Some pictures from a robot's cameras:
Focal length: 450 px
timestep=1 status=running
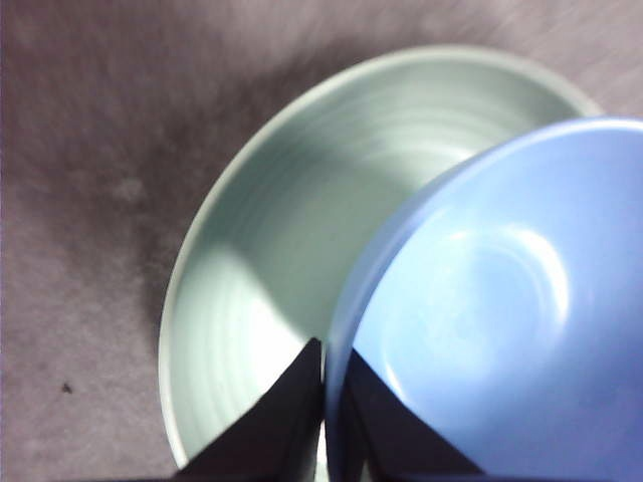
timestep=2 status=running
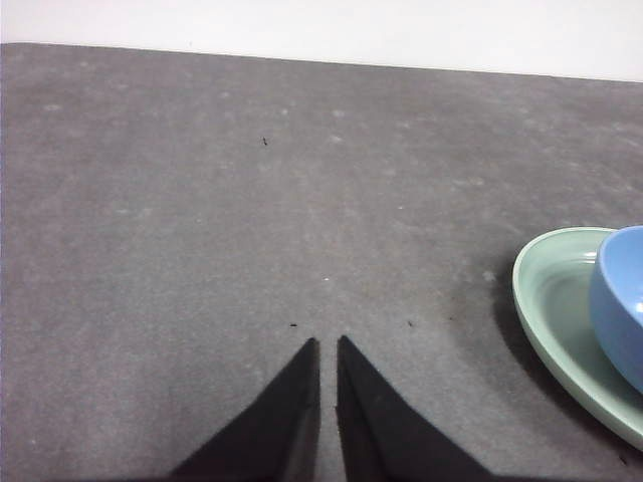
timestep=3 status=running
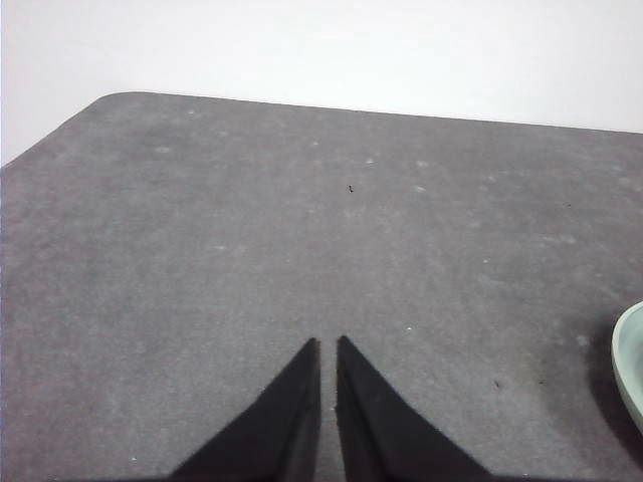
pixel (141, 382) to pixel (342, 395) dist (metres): 0.184
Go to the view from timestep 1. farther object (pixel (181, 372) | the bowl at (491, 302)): bowl at (491, 302)
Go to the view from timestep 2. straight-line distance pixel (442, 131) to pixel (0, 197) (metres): 0.436
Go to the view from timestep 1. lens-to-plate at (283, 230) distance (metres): 0.157
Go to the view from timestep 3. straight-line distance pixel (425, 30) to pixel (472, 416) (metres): 0.578
